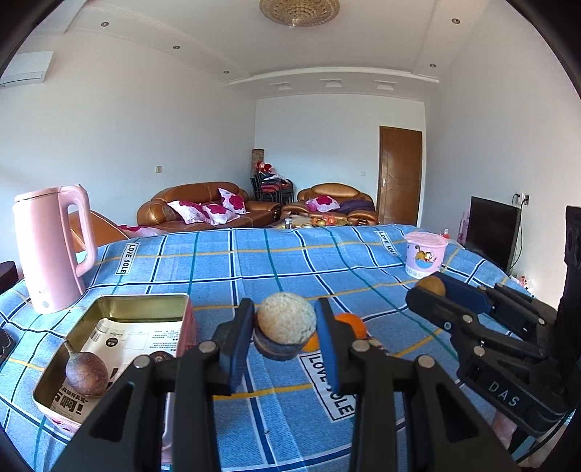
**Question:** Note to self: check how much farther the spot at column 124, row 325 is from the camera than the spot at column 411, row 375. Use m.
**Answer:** 0.18

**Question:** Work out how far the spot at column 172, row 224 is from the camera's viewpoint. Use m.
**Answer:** 2.07

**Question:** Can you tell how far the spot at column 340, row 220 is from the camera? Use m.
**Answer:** 2.46

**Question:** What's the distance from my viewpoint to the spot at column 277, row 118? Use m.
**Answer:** 4.11

